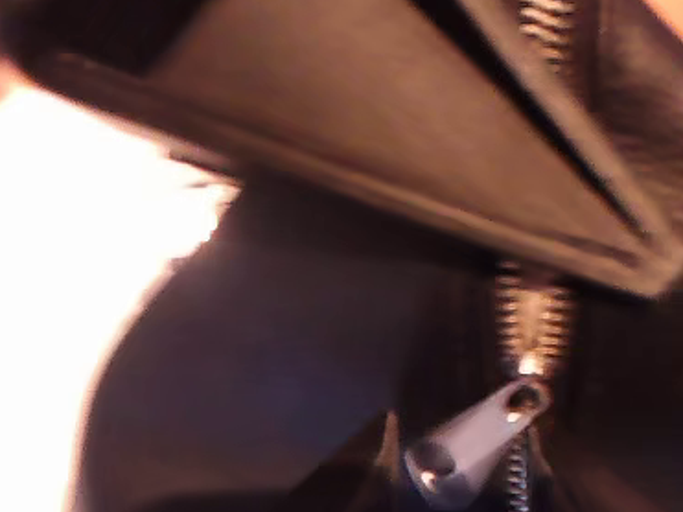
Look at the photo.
- How far from the camera would you say the surface at [459, 343] is? Answer in a sentence.
- The surface at [459, 343] is at a depth of 11.7 centimetres.
- Tell me the distance from the viewpoint to the surface at [463, 0]. Answer in a sentence.
- In this image, the depth of the surface at [463, 0] is roughly 9.9 centimetres.
- What is the distance between the camera and the surface at [632, 159]? Answer in a sentence.
- The distance between the camera and the surface at [632, 159] comes out to 10.8 centimetres.
- Is the surface at [555, 323] less than 30 centimetres out from the lens? (Y/N)
- Y
- whats closer to the camera the surface at [96, 199] or the surface at [203, 393]
Answer in a sentence.
- Of the surface at [96, 199] and the surface at [203, 393], the camera is closer to the surface at [203, 393].
- What's the distance from my viewpoint to the surface at [229, 509]? Answer in a sentence.
- The range from the camera to the surface at [229, 509] is 12.9 centimetres.
